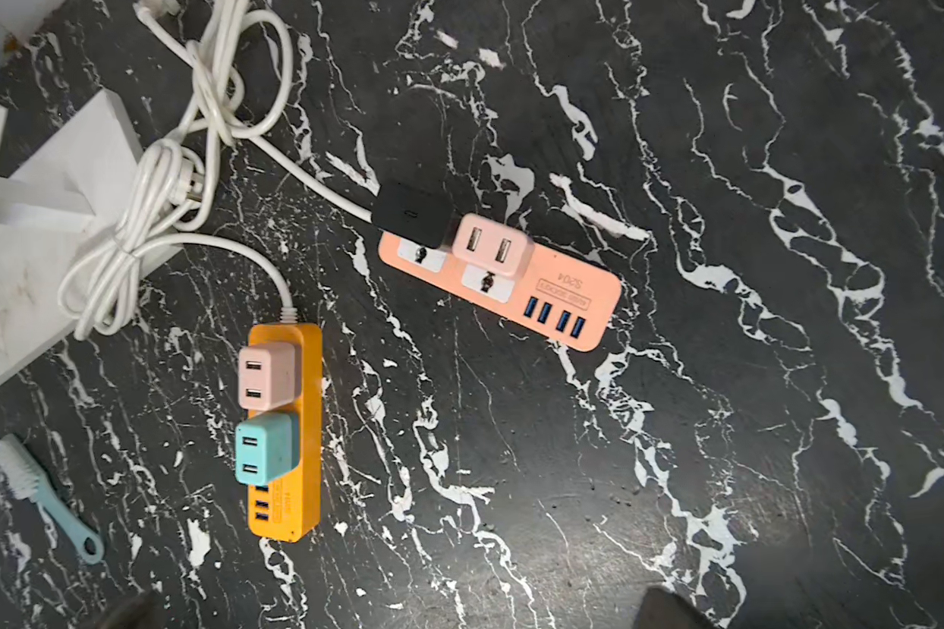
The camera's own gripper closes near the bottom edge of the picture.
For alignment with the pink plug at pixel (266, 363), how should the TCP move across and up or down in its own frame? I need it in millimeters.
92 millimeters left / 84 millimeters down

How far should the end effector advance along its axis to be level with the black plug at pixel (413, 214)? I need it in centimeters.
around 23.4 centimeters

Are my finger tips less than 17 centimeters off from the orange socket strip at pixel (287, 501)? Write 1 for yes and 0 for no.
0

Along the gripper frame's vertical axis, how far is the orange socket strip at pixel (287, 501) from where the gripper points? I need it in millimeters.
201 millimeters down

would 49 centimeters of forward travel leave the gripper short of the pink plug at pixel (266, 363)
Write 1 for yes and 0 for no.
0

